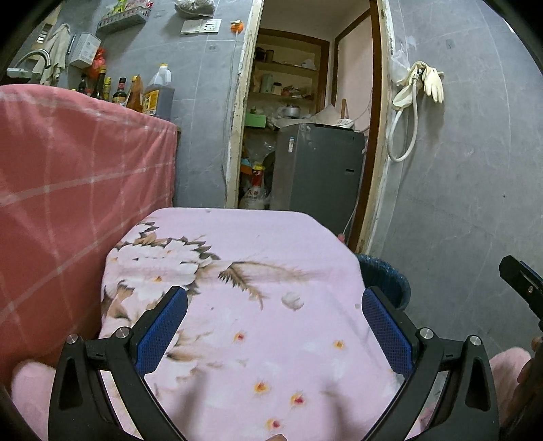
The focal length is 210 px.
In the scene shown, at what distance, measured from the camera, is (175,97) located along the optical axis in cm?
64.4

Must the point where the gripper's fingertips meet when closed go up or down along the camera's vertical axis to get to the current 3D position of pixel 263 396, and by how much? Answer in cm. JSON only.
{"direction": "down", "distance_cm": 10.0}

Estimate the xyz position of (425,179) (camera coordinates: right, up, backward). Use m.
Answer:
(0.689, 0.220, -0.738)

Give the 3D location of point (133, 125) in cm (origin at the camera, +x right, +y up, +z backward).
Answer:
(-29.2, 21.8, -32.6)

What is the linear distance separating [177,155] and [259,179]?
1.01m

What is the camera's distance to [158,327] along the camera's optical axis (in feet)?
0.23

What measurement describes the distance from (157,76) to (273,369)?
85.1 cm

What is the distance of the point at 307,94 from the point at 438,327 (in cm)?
223.2

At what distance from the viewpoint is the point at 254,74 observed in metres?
1.68

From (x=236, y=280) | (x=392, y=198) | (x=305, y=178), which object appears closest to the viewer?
(x=236, y=280)

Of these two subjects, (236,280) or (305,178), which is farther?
(305,178)

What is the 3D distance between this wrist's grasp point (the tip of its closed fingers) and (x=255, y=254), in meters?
0.21

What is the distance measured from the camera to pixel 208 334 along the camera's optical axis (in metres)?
0.18

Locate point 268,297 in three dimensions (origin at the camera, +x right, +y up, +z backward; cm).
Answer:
(-0.5, -8.5, -24.9)

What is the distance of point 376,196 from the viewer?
0.95 meters

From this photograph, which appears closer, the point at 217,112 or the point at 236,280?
the point at 236,280

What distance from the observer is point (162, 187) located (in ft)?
1.91

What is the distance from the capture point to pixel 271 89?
176.1cm

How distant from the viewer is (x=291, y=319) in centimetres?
21.6

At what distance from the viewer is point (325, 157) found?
1211 mm

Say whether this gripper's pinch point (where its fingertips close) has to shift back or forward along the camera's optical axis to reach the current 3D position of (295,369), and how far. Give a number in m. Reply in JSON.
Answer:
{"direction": "forward", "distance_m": 0.023}

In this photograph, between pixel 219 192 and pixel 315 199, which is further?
pixel 315 199

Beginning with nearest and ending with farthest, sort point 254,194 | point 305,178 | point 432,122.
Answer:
1. point 432,122
2. point 305,178
3. point 254,194

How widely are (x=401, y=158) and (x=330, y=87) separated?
141.9 cm

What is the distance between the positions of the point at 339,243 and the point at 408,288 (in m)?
0.26

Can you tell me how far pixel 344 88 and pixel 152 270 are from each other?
1.95 meters

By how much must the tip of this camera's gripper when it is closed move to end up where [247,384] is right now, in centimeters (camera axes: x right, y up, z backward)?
(-2.1, -9.4, -0.6)
